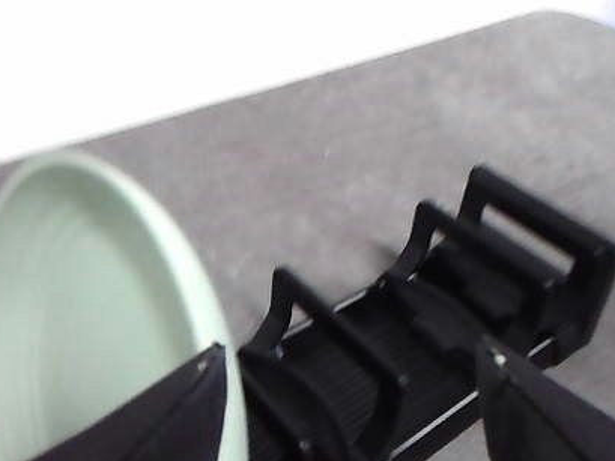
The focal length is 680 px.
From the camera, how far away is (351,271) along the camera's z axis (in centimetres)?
49.8

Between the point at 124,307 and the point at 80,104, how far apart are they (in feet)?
1.258

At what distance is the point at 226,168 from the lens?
60.3 cm

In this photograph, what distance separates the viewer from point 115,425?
0.320 feet

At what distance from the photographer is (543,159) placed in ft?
2.084

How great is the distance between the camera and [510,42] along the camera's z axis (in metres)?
0.862

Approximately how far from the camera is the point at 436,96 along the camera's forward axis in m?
0.732

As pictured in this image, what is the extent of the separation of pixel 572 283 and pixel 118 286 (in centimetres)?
27.8

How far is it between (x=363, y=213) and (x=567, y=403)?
0.458 m

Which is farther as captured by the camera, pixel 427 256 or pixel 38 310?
pixel 427 256

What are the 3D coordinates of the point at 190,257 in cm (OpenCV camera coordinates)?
(-3.7, 0.9, 22.2)

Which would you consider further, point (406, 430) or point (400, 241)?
point (400, 241)

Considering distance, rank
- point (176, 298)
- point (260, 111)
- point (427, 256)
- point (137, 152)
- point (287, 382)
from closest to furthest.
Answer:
point (176, 298) < point (287, 382) < point (427, 256) < point (137, 152) < point (260, 111)

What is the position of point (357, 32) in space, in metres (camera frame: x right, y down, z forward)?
(0.057, -0.227, 0.776)

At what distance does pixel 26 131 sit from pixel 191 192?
15.4 cm

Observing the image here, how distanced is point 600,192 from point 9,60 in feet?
1.661

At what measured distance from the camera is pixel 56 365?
320 millimetres

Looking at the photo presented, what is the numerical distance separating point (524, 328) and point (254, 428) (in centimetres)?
16.6

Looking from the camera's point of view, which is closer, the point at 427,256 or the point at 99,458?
the point at 99,458

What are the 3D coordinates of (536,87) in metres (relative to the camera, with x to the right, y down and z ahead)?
(0.259, -0.162, 0.759)

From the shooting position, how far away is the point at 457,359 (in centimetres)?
41.5

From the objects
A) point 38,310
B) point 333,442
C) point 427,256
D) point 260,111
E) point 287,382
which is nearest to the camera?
point 38,310

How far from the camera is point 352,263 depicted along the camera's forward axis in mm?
504
